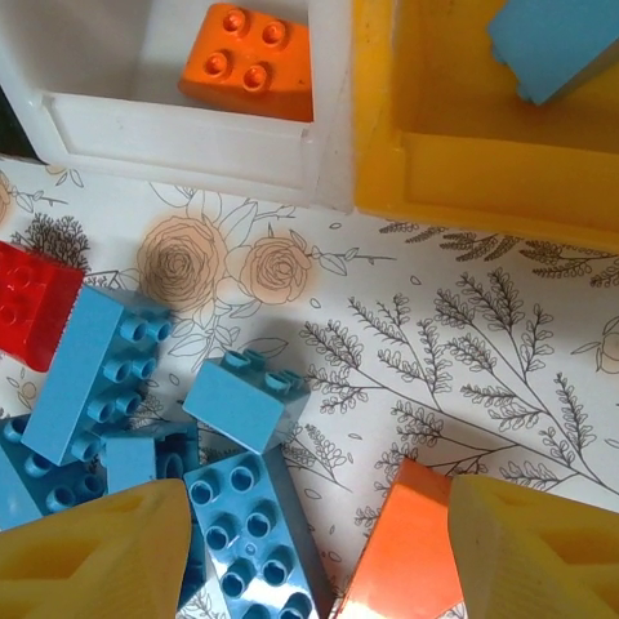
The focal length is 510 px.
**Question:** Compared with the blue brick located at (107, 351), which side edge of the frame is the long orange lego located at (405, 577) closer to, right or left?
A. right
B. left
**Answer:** A

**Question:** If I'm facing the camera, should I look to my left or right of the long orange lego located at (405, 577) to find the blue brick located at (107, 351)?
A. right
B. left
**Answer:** A

